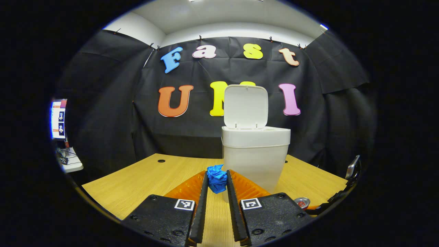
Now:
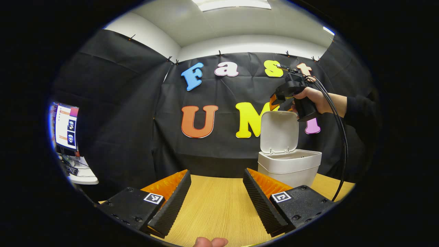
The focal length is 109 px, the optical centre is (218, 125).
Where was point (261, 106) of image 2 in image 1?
hidden
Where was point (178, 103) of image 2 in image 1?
[156, 85]
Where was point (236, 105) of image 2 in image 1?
[211, 84]
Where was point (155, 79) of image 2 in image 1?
[136, 65]
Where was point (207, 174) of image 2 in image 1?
[183, 153]
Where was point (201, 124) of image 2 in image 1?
[176, 103]
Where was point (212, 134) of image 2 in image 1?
[187, 112]
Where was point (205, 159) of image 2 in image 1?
[180, 139]
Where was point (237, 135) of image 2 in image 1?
[211, 113]
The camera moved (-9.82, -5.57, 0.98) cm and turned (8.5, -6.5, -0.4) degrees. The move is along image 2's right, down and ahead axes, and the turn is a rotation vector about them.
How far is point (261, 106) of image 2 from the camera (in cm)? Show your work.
Match in image 1: hidden, so can't triangulate
Estimated depth ~ 76.9 cm
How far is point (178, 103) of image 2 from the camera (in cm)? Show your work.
Match in image 1: (156, 85)
Lens distortion: too large to triangulate
Estimated depth ~ 86.1 cm
